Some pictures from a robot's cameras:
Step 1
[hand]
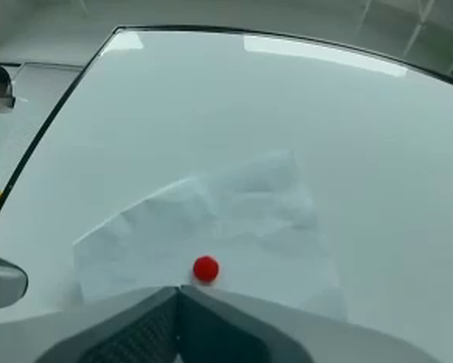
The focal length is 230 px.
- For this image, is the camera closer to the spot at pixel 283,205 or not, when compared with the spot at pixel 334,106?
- yes
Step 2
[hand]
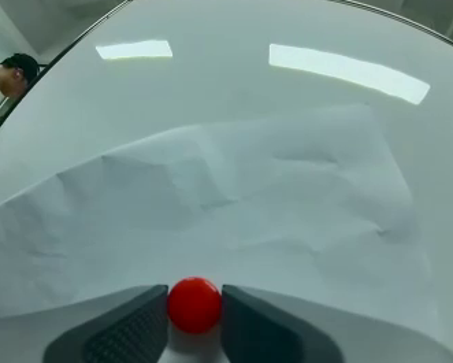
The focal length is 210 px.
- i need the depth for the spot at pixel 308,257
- 112 mm
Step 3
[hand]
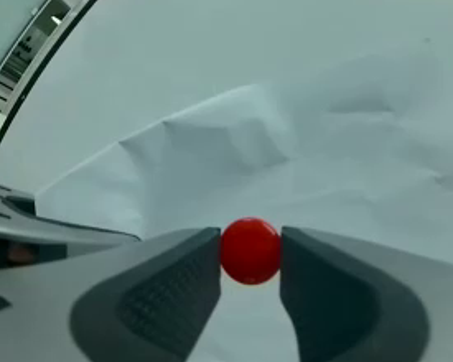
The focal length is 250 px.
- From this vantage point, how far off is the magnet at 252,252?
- 124 mm
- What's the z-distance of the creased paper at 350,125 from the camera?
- 147 mm
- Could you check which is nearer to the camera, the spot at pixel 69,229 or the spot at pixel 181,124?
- the spot at pixel 69,229
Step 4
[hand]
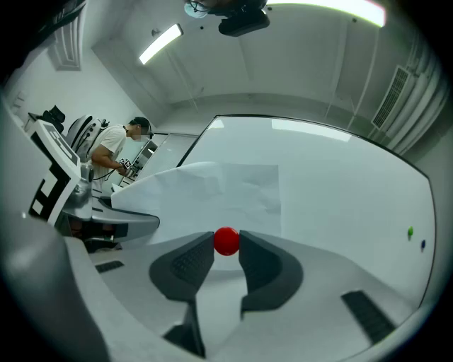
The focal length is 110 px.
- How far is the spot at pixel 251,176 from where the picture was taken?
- 268 mm
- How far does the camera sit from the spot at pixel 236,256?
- 204 mm
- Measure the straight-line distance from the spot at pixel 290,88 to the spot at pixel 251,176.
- 1975 mm
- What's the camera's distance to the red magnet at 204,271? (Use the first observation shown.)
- 260 mm
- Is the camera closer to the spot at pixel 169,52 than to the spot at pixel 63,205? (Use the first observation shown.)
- no
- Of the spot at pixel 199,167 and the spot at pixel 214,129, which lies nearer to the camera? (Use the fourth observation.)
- the spot at pixel 199,167
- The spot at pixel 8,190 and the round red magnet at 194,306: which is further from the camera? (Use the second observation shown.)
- the spot at pixel 8,190
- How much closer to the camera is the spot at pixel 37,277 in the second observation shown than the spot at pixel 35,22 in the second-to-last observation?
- 1978 mm
